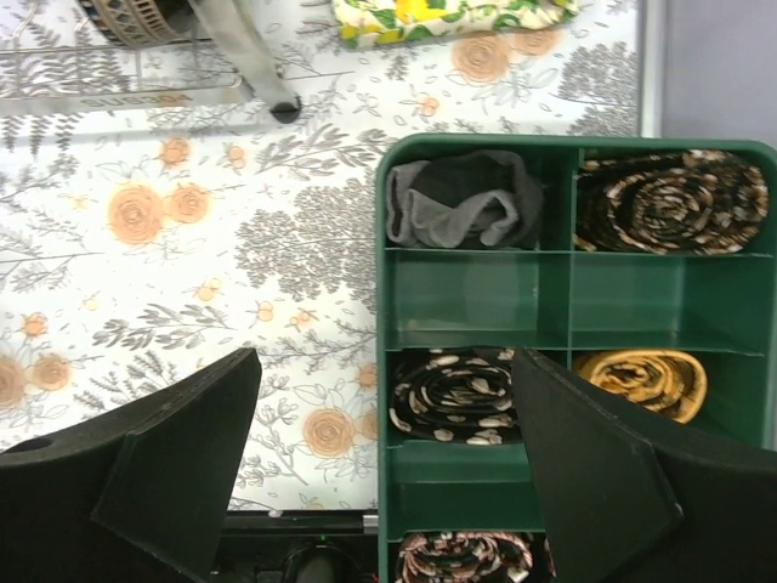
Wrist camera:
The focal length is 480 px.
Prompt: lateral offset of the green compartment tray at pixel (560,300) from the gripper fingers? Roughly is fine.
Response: 4 in right

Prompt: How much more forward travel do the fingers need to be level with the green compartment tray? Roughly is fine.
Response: around 4 in

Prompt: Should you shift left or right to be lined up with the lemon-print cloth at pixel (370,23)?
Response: left

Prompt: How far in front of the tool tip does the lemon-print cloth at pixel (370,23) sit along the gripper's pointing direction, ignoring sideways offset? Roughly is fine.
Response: around 10 in

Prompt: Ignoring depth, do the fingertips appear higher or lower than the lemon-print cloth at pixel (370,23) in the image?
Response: lower

